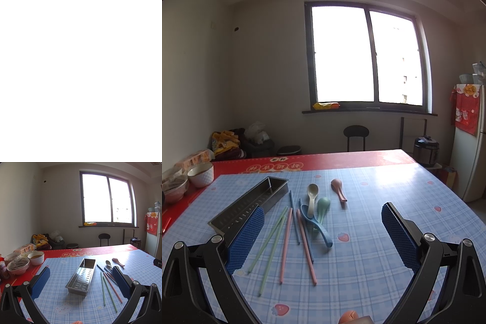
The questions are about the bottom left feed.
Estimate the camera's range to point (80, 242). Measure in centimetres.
about 158 centimetres
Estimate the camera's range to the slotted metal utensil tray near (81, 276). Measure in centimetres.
about 40 centimetres
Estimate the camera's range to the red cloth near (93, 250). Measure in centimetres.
about 77 centimetres
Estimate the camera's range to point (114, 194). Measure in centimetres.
about 151 centimetres
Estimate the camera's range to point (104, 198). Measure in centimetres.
about 152 centimetres
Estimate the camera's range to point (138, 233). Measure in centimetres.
about 163 centimetres
